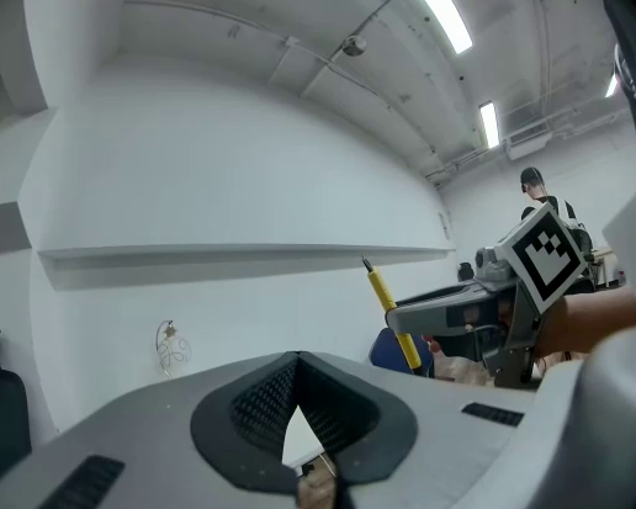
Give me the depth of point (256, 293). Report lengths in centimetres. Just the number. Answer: 94.3
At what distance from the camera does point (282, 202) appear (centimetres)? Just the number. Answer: 101.9
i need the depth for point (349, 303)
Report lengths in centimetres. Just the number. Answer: 133.4
